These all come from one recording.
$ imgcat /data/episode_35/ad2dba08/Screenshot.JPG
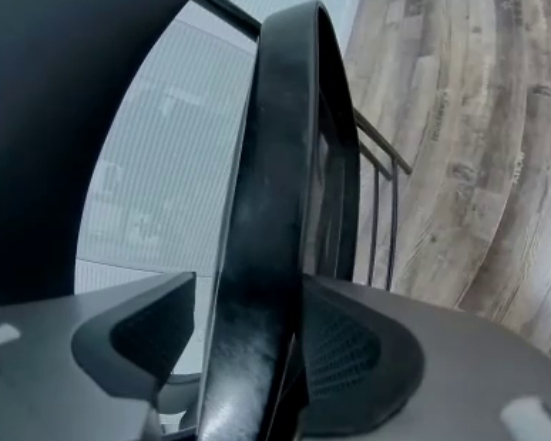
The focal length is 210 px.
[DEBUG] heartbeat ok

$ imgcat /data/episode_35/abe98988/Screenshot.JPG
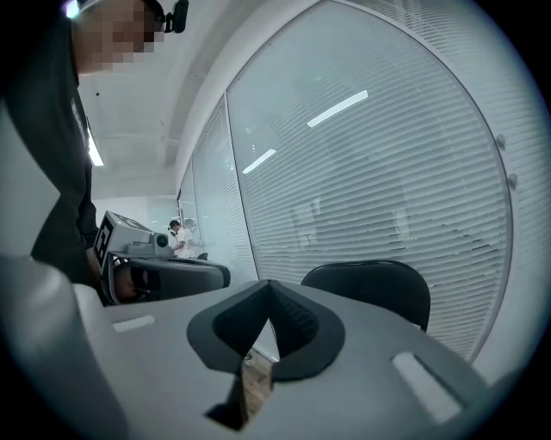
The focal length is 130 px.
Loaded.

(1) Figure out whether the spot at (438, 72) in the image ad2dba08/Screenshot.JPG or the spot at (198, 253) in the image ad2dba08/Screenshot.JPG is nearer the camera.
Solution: That would be the spot at (438, 72) in the image ad2dba08/Screenshot.JPG.
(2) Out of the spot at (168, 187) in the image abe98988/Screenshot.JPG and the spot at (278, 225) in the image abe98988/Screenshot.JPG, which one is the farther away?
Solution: I'd go with the spot at (168, 187) in the image abe98988/Screenshot.JPG.
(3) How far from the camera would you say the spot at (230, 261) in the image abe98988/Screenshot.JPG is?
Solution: Estimated at 41.6 inches.
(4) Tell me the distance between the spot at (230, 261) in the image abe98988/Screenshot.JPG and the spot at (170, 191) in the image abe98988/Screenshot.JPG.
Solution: It comes to 129.8 inches.
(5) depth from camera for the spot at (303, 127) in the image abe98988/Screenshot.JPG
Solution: Looks like 18.1 inches.
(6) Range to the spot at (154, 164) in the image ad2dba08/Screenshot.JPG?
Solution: 30.1 inches, roughly.
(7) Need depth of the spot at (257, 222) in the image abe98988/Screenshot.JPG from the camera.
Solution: Maybe 28.7 inches.
